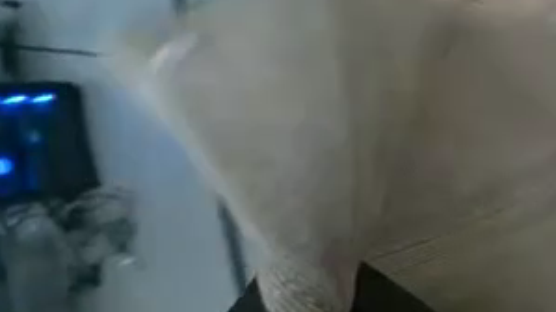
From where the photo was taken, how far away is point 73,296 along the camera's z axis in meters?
2.660

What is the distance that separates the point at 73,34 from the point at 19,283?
1.101m

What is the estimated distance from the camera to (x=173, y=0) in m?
2.015

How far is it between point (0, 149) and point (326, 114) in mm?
2436

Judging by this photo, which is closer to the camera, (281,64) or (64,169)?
(281,64)

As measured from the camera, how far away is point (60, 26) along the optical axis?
2557mm

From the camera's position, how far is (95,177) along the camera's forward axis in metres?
2.442

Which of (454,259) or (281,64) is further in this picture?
(454,259)

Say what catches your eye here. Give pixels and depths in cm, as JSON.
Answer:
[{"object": "held tan hat", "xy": [469, 140], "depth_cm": 12.2}]

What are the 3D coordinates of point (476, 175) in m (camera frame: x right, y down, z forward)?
(0.039, 0.004, 0.121)

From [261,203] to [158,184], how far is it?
213.3 cm

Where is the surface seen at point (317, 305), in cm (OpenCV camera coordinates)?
(0.5, 2.0, 7.9)

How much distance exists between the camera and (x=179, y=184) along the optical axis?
6.844 ft

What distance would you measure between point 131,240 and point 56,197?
0.354 m

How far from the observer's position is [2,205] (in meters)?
2.248

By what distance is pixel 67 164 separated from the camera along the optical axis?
239.4 centimetres

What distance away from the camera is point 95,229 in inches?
98.01

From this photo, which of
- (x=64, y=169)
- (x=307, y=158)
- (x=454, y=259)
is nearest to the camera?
(x=307, y=158)
